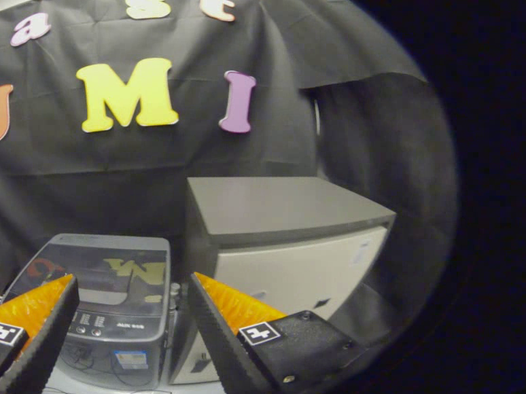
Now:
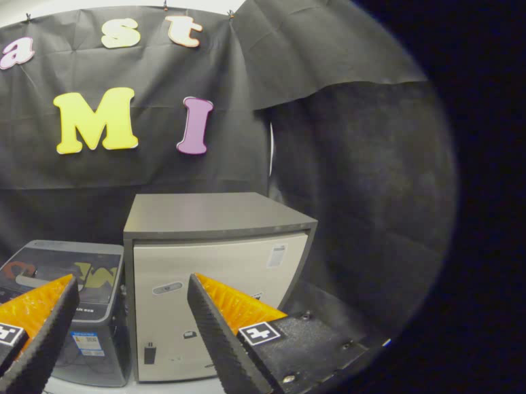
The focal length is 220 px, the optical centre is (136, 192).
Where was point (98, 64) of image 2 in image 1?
[126, 35]
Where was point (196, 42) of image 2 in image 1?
[230, 17]
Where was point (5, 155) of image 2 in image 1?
[22, 138]
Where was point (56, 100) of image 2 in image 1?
[79, 73]
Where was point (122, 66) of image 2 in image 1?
[154, 37]
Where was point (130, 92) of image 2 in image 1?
[166, 63]
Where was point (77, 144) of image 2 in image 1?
[106, 120]
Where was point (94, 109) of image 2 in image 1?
[125, 81]
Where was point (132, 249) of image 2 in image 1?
[214, 256]
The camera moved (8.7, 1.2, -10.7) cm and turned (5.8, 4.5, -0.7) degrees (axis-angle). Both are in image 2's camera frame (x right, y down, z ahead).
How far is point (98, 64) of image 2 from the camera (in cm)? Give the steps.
In image 1: (126, 35)
Lens distortion: too large to triangulate
Depth: about 80.8 cm
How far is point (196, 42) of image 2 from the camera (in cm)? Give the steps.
In image 1: (230, 17)
Lens distortion: too large to triangulate
Depth: about 75.8 cm
